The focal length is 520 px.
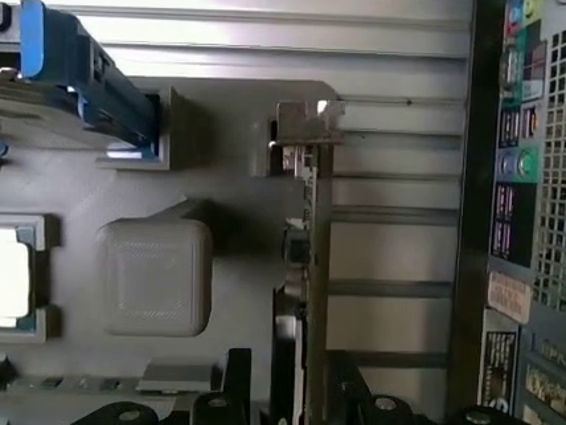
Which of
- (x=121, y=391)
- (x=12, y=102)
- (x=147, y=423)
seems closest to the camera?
(x=147, y=423)

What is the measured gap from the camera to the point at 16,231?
25.0 centimetres

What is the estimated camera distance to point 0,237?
0.814 feet

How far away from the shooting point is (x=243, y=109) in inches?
10.50

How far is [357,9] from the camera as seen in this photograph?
0.900 ft

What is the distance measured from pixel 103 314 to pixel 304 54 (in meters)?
0.190

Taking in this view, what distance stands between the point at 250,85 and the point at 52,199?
0.118m

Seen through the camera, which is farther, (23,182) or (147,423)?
(23,182)

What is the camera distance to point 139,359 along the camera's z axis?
269 millimetres

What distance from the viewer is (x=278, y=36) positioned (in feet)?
0.893

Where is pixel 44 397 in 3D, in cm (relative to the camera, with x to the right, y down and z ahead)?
(-11.9, 9.2, 24.9)

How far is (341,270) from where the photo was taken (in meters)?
0.282

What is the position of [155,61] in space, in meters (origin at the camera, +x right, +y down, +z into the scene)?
(-0.067, -0.079, 0.269)

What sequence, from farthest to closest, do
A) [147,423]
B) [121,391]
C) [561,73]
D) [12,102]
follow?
1. [121,391]
2. [561,73]
3. [12,102]
4. [147,423]

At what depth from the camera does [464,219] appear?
266 mm

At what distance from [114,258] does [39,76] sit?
4.6 cm

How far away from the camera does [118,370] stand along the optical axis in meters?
0.268

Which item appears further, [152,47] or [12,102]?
[152,47]

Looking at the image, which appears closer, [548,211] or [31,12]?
[31,12]

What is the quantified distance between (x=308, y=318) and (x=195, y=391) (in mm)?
86

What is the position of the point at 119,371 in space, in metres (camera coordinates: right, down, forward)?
(-0.086, 0.084, 0.268)

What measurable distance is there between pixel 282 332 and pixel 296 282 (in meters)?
0.020
